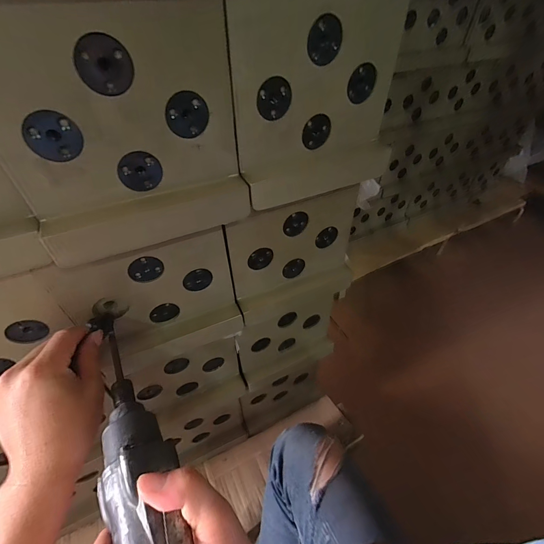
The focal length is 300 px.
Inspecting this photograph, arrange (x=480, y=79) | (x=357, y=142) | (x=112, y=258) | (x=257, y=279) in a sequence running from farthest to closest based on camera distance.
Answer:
1. (x=480, y=79)
2. (x=257, y=279)
3. (x=357, y=142)
4. (x=112, y=258)

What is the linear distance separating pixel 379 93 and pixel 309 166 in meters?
0.11

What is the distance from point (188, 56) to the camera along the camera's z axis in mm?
229

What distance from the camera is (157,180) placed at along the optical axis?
0.28m

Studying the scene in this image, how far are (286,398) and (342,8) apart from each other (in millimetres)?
656

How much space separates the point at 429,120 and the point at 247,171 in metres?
1.01

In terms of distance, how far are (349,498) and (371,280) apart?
82.9 cm

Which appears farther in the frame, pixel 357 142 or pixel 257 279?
pixel 257 279

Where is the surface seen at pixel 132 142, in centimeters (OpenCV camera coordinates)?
(-11.5, -10.7, 24.8)

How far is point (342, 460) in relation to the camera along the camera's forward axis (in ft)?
1.65

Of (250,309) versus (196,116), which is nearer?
(196,116)

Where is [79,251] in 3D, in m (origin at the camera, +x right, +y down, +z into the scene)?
(-0.173, -0.018, 0.271)

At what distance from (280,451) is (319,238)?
1.258ft

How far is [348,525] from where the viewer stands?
450 mm

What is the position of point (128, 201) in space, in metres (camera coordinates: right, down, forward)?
(-0.132, -0.065, 0.277)

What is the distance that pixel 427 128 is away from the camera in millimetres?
1049

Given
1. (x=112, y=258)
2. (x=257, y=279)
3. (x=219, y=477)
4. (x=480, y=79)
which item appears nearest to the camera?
(x=112, y=258)

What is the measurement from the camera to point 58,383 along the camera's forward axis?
9.81 inches

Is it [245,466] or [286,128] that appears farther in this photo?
[245,466]

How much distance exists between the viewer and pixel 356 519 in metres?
0.46

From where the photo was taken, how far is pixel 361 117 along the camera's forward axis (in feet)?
1.12

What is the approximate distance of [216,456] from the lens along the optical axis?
63.4 centimetres

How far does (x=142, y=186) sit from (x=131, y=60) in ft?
0.32
